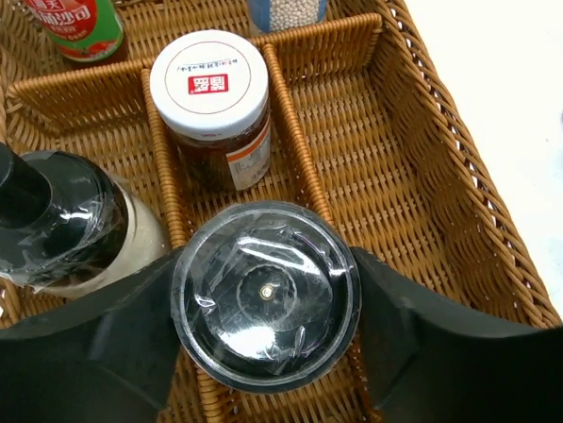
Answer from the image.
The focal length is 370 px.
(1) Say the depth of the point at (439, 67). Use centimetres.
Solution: 32.4 cm.
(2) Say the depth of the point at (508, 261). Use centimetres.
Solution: 20.9 cm.
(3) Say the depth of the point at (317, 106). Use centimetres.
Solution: 29.8 cm.
